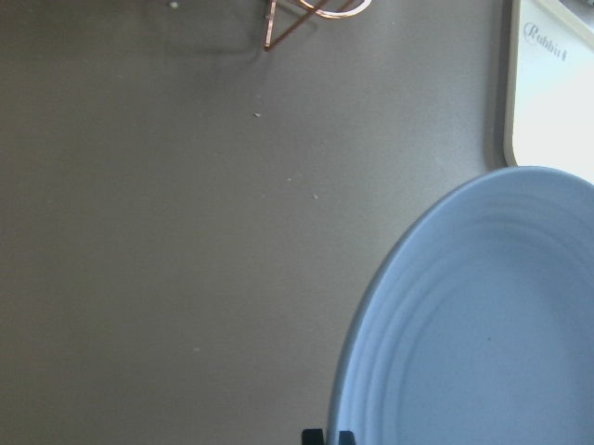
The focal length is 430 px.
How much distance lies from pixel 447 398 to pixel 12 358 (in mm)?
201

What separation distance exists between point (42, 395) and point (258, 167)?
0.170m

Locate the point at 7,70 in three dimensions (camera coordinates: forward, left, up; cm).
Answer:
(20.9, 14.1, 7.5)

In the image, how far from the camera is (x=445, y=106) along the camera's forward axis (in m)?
0.380

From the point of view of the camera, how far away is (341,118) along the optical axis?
1.041 feet

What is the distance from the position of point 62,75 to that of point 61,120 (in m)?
0.023

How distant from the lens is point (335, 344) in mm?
302

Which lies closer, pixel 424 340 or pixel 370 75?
pixel 424 340

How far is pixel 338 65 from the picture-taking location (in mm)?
320

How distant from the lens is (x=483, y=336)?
0.198m

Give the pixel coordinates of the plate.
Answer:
(482, 324)

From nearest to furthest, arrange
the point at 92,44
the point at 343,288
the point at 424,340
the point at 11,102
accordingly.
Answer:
the point at 424,340, the point at 11,102, the point at 92,44, the point at 343,288

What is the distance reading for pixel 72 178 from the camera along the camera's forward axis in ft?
0.725

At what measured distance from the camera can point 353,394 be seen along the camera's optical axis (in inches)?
6.43

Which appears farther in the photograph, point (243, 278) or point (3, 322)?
point (243, 278)

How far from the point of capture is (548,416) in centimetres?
21.0

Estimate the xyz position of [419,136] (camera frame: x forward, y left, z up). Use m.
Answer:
(0.360, -0.101, 0.074)

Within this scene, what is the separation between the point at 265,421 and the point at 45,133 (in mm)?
207
